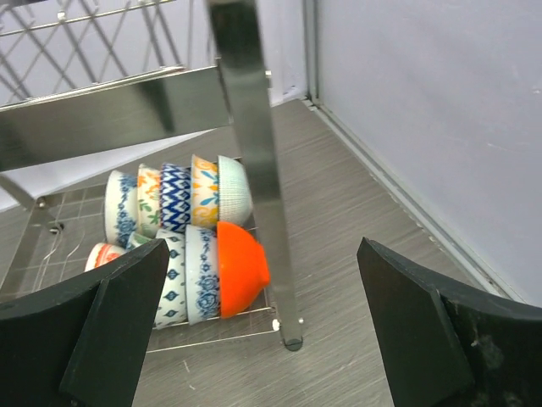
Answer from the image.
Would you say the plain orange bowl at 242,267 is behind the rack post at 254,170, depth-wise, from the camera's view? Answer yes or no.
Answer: Yes.
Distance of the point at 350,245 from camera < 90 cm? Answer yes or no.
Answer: Yes.
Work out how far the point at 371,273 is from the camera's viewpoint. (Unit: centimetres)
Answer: Somewhere near 13.4 cm.
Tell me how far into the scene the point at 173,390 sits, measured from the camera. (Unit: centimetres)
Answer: Close to 39.9 cm.
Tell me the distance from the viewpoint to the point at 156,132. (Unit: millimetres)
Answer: Depth: 154 mm.
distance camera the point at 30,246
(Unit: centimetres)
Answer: About 57.3 cm from the camera.
